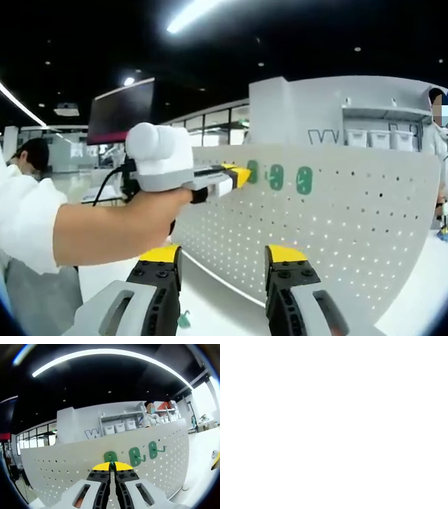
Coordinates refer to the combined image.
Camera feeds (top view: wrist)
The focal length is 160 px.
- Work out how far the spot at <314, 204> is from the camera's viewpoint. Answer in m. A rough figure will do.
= 0.23
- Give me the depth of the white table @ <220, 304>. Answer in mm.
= 299
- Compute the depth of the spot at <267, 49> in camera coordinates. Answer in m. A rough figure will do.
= 2.03
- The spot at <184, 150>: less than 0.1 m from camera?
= no
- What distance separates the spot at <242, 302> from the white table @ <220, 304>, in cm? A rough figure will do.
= 5
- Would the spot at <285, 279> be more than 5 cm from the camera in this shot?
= yes
